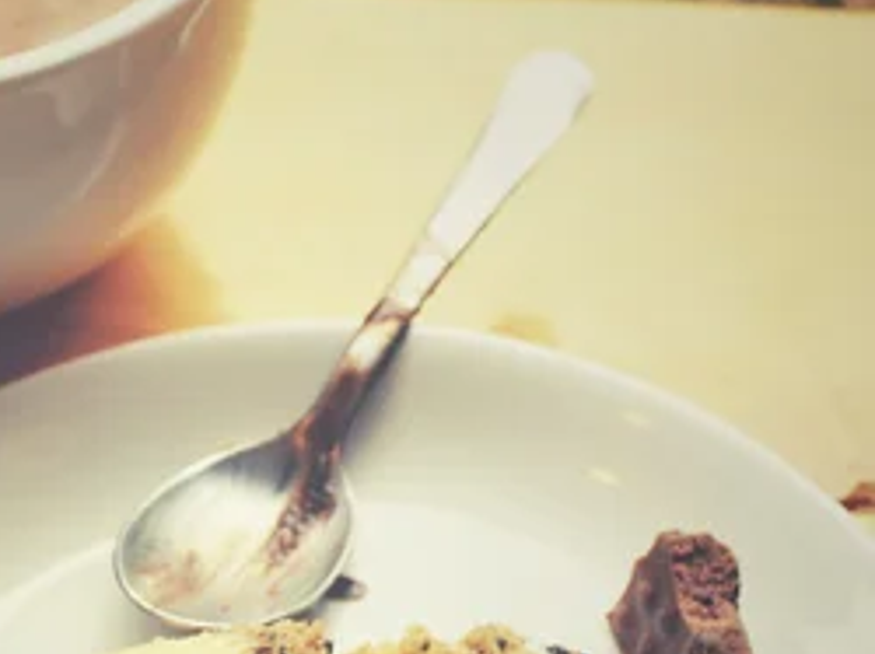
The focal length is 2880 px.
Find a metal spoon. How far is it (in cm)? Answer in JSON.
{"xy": [295, 473], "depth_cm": 48.6}
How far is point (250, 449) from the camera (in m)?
0.49
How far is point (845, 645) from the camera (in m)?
0.45
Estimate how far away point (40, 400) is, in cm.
49.3
